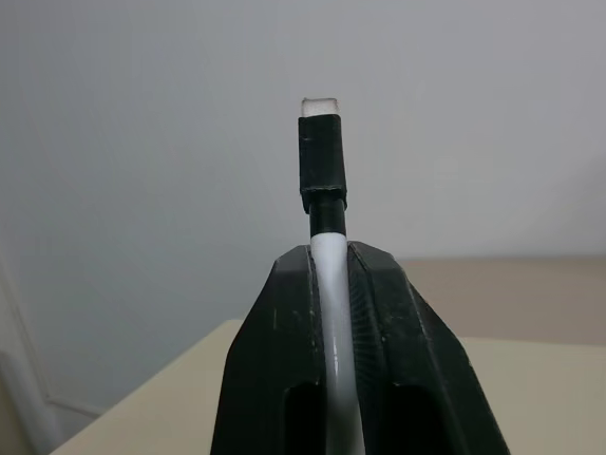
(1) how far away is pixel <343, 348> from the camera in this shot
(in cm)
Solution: 7.7 cm
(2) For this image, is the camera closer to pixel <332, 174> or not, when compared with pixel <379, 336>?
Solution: Nope
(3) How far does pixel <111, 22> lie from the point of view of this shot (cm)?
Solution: 71.2 cm
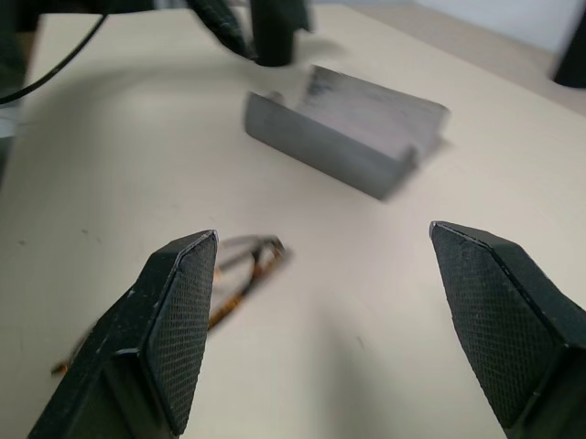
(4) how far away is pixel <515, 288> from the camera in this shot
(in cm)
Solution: 6.5 cm
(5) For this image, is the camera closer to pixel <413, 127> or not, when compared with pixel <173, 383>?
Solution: Nope
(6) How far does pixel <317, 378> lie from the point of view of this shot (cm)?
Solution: 17.4 cm
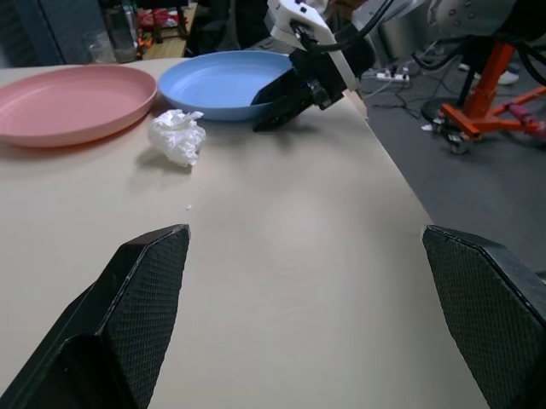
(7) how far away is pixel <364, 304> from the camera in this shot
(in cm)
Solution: 20.5 cm
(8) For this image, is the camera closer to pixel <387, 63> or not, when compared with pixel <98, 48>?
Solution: Yep
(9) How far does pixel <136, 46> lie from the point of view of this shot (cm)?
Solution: 108.0 cm
